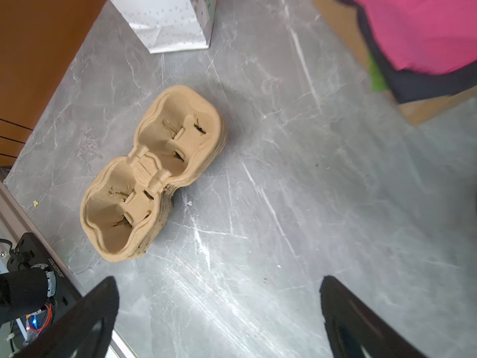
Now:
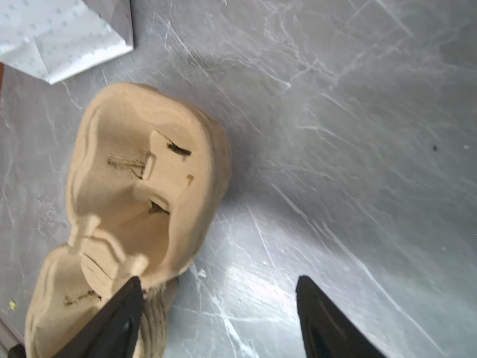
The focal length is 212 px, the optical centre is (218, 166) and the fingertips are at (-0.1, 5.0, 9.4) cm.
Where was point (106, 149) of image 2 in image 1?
[164, 115]
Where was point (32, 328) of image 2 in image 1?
[87, 197]
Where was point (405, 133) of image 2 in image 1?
[307, 155]
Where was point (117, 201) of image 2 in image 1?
[156, 145]
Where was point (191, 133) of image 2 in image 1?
[213, 122]
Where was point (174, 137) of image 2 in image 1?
[202, 121]
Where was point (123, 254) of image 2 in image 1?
[160, 167]
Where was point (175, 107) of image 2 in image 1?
[210, 106]
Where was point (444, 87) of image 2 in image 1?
[327, 140]
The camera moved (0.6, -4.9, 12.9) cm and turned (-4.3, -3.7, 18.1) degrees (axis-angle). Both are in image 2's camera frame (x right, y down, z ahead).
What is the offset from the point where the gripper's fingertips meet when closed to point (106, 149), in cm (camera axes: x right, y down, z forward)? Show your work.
Match in image 1: (164, 115)
Lens distortion: small
Without the rotation = (164, 115) rotated by (4.3, 3.7, -18.1) degrees = (162, 116)
Parallax in x = 162 − 106 = 56 px
Pixels from centre = 162 − 218 = -56 px
Depth = (focal length × move right − pixels from centre × move ahead) ÷ parallax = (212 × 0.6 − (-56) × 12.9) ÷ 56 = (127.2 − (-722.4)) ÷ 56 = 849.6 ÷ 56 = 15.2 cm
Right of the camera = (x − centre x) × depth ÷ focal length = (106 − 218) × 15.2 ÷ 212 = -8.0 cm
Down from the camera = (y − centre y) × depth ÷ focal length = (149 − 166) × 15.2 ÷ 212 = -1.2 cm
From the fingertips = (right, down, depth) − fingertips = (-8.0, -1.2, 15.2) − (-0.1, 5.0, 9.4) = (-7.9, -6.2, 5.8) cm
Between the fingers? no
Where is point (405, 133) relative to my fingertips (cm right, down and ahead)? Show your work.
Match in image 1: (307, 155)
Lens distortion: small
Without the rotation = (307, 155) rotated by (4.3, 3.7, -18.1) degrees = (314, 108)
Parallax in x = 314 − 405 = -91 px
Pixels from centre = 314 − 218 = 96 px
Depth = (focal length × move right − pixels from centre × move ahead) ÷ parallax = (212 × 0.6 − 96 × 12.9) ÷ (-91) = (127.2 − 1238.4) ÷ (-91) = -1111.2 ÷ (-91) = 12.2 cm
Right of the camera = (x − centre x) × depth ÷ focal length = (405 − 218) × 12.2 ÷ 212 = 10.8 cm
Down from the camera = (y − centre y) × depth ÷ focal length = (133 − 166) × 12.2 ÷ 212 = -1.9 cm
From the fingertips = (right, down, depth) − fingertips = (10.8, -1.9, 12.2) − (-0.1, 5.0, 9.4) = (10.9, -6.9, 2.8) cm
Between the fingers? no
